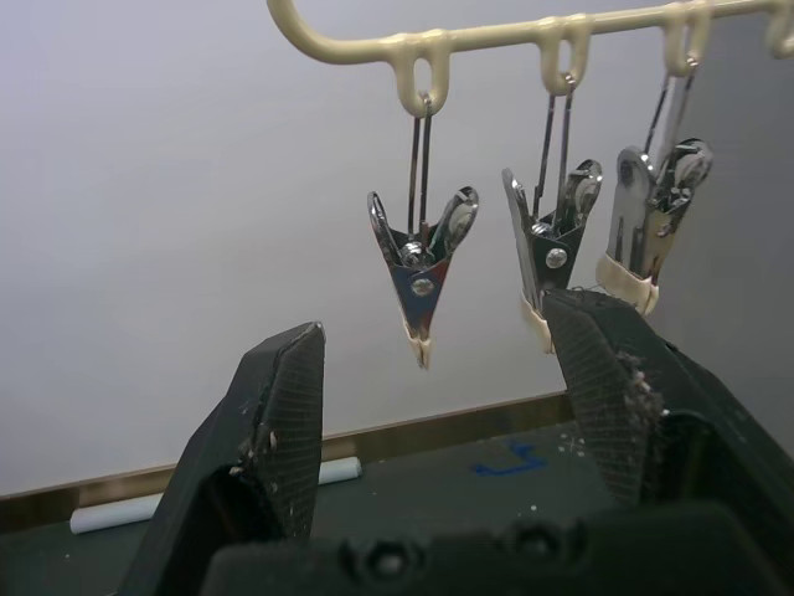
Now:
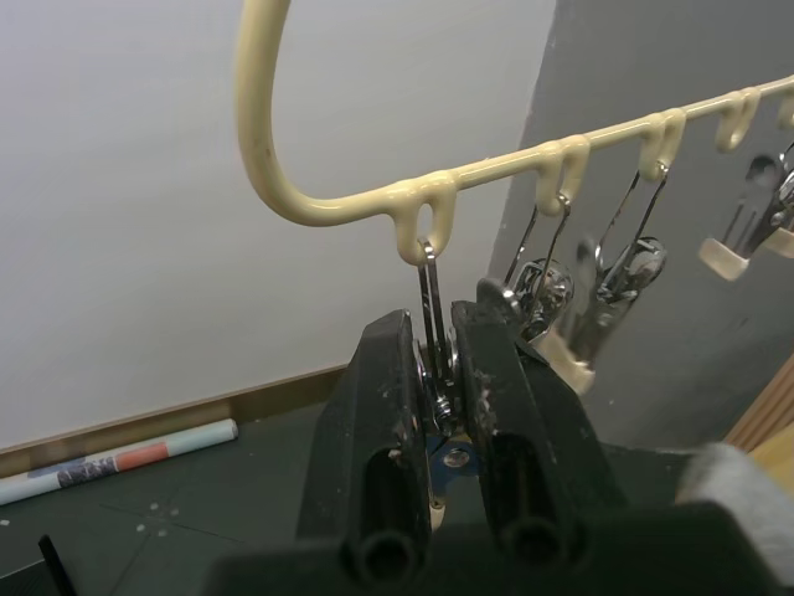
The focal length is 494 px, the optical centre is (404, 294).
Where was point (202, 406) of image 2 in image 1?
[329, 442]
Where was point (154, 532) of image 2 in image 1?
hidden
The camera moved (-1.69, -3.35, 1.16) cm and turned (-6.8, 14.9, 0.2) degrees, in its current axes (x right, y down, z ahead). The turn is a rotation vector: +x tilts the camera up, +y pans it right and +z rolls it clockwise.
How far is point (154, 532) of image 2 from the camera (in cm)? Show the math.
In image 1: hidden, so can't triangulate
Depth ≈ 86.9 cm
